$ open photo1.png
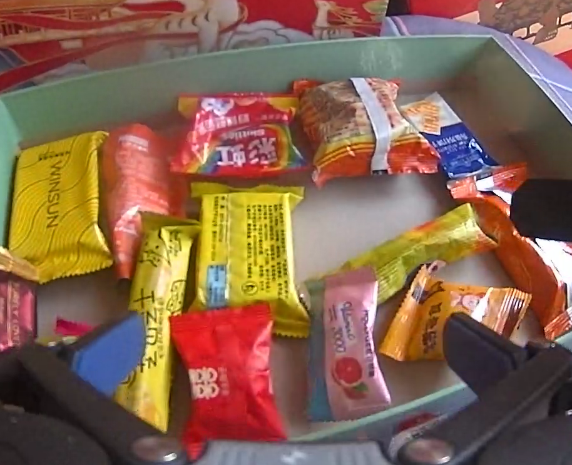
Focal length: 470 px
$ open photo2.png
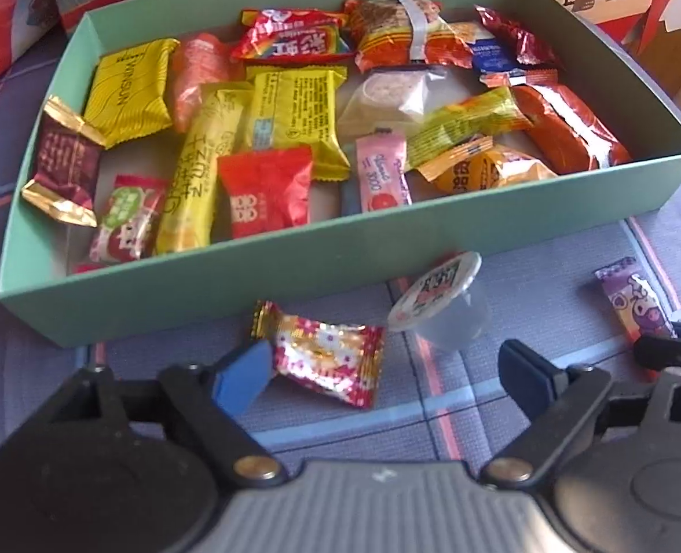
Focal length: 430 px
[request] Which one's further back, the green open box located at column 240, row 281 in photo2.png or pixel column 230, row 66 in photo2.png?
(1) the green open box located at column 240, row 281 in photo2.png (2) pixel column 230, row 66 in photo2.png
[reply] 2
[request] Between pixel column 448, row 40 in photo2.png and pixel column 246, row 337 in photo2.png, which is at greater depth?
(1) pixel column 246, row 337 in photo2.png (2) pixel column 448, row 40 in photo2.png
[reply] 2
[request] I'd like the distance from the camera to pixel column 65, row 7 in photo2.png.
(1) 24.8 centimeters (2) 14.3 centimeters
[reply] 1
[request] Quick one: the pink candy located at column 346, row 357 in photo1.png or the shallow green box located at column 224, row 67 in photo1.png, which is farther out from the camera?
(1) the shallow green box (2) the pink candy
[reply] 1
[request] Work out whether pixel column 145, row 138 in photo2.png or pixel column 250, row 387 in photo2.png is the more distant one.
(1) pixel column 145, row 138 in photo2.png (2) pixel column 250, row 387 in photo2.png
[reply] 1
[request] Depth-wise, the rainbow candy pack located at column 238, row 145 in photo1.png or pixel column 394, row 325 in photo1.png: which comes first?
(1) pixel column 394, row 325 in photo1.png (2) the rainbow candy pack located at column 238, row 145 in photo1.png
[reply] 1
